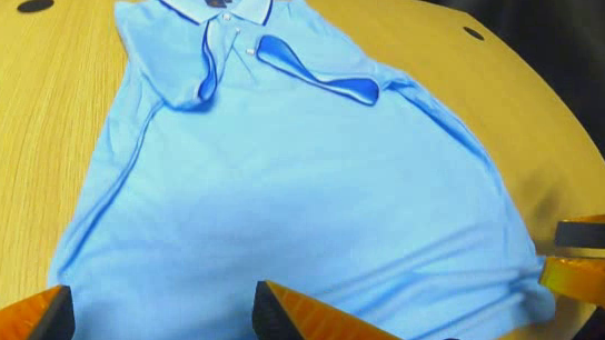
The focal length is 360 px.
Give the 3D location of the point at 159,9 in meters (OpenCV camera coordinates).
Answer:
(-0.157, -0.221, 0.361)

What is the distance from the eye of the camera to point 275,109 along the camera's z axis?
29.8cm

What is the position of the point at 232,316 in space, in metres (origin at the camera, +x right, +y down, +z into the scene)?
(-0.031, 0.089, 0.174)

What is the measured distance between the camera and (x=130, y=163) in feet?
0.706

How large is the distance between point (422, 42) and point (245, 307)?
49.9 centimetres

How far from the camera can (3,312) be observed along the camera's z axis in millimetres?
84

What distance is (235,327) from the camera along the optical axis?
0.170m

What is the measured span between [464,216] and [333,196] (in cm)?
12.2

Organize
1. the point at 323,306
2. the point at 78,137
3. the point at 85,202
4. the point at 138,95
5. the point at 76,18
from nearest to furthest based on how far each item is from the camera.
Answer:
the point at 323,306 → the point at 85,202 → the point at 78,137 → the point at 138,95 → the point at 76,18

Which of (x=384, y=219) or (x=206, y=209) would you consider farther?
(x=384, y=219)

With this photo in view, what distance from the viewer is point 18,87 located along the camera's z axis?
0.749 ft

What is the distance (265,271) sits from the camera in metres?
0.198

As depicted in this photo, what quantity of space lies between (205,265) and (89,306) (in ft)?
0.228

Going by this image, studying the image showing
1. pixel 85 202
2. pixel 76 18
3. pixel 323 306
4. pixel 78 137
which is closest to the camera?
pixel 323 306

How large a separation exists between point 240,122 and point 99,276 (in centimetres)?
16.9

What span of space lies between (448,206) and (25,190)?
1.040 feet

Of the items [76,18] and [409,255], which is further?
[76,18]

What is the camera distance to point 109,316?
0.149 m

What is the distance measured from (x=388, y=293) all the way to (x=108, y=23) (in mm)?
403

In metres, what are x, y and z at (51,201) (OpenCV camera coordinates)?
(-0.154, 0.025, 0.181)

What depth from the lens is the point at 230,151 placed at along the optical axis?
0.833 ft

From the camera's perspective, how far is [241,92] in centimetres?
30.0
